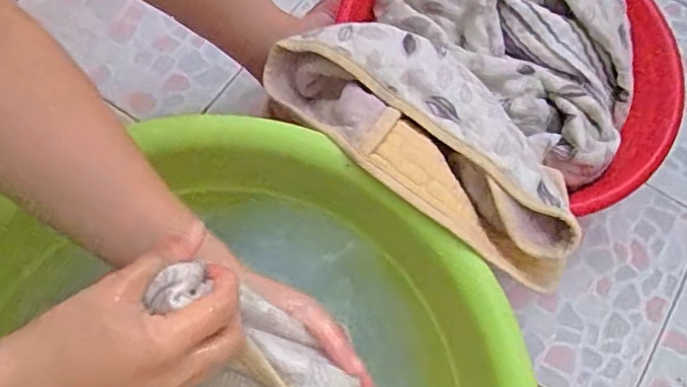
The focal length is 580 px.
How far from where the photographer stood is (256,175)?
518mm

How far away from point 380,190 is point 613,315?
35.6cm

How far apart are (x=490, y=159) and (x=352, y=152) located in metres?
0.118

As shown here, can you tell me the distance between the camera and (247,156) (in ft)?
1.657

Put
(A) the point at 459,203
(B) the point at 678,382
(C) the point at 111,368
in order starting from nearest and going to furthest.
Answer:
1. (C) the point at 111,368
2. (A) the point at 459,203
3. (B) the point at 678,382

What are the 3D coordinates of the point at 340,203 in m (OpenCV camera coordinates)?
(-0.002, 0.009, 0.509)

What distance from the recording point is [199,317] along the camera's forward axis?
13.12 inches

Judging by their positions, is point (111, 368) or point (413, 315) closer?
point (111, 368)

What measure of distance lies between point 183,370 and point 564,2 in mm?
539

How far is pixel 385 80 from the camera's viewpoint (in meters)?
0.525

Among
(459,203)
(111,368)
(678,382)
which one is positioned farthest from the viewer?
(678,382)

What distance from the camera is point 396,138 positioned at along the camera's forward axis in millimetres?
499

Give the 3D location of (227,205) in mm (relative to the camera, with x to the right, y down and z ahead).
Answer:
(-108, 11, 538)

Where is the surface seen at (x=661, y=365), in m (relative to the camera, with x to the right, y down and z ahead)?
(0.352, 0.190, 0.638)

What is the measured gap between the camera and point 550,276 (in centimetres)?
46.8

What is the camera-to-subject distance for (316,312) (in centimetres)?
41.5

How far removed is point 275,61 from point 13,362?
36.0 centimetres

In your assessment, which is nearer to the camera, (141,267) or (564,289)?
(141,267)

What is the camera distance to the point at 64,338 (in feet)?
1.015

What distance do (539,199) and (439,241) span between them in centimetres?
9.2

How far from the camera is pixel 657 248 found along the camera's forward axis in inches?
26.84

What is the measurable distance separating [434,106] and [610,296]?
330 mm

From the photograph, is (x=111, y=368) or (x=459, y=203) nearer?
(x=111, y=368)
